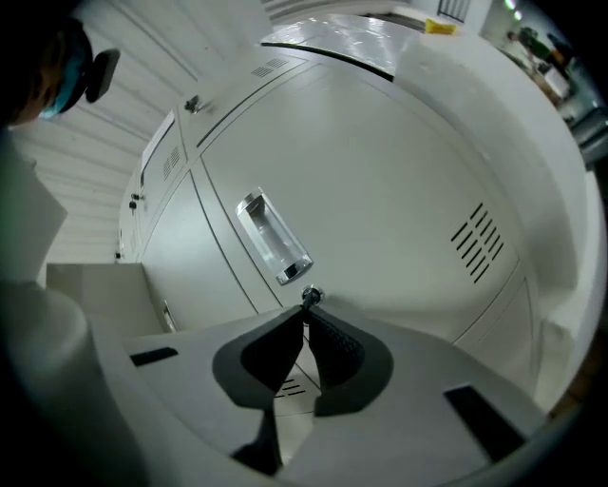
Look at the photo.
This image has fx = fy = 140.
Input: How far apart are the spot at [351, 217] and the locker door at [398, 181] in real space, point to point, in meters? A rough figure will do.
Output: Somewhere around 0.06 m.
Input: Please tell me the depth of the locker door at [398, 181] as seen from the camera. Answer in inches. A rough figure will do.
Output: It's roughly 5 in from the lens.
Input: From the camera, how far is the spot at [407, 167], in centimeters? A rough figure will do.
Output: Looks like 12 cm.
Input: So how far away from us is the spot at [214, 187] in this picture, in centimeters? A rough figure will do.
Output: About 18 cm.
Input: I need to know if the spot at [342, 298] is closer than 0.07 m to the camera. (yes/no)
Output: no
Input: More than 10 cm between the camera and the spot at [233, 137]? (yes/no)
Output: yes
